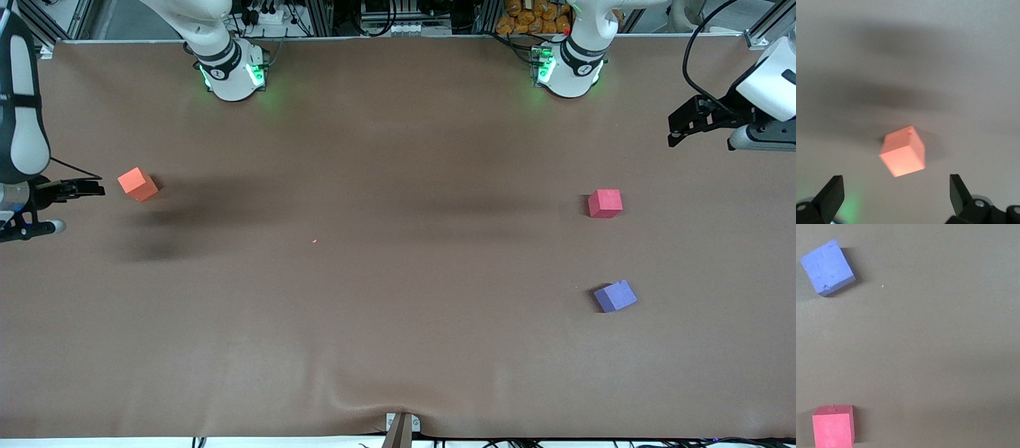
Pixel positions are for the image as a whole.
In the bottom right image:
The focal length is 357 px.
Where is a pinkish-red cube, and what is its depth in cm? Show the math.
Position in the image: (834, 428)
Edge pixels: (812, 429), (854, 426)
Apparent size = sqrt((854 - 812)**2 + (429 - 426)**2) = 42 px
Actual size ~ 6.8 cm
Distance from the camera = focal length * actual size / apparent size = 357 * 6.8 / 42 = 57.8 cm
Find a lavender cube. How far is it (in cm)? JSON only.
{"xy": [826, 266], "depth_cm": 52.7}
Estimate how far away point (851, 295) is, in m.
0.591
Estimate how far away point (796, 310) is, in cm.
59.9
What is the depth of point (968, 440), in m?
0.628
